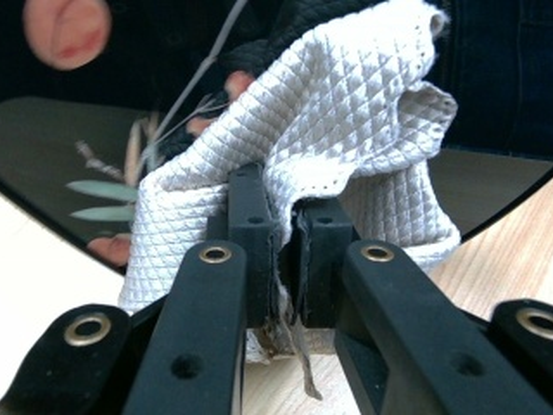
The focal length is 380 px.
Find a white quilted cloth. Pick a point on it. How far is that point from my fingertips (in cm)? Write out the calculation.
Where the fingertips would meet: pixel (263, 191), depth ≈ 10.8 cm
White quilted cloth: pixel (339, 118), depth ≈ 8.7 cm
Forward = object depth - fingertip depth = 8.7 - 10.8 = -2.1 cm
Right of the fingertips ≈ 1.7 cm
Down from the fingertips ≈ -1.6 cm
Straight-line distance = √(forward² + right² + down²) = √((-2.1)² + 1.7² + (-1.6)²) = 3.1 cm
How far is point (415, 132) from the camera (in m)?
0.089
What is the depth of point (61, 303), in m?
0.159
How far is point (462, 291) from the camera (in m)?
0.161
